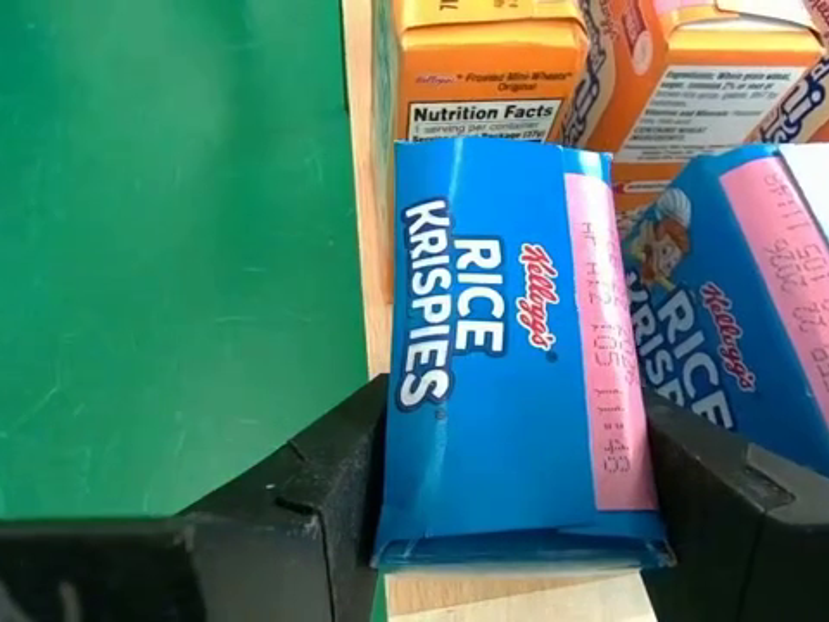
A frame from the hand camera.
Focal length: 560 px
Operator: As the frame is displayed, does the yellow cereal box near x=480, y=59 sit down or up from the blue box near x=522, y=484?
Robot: up
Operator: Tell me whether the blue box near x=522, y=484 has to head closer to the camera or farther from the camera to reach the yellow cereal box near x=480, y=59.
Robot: farther
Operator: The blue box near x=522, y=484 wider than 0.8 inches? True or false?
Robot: true
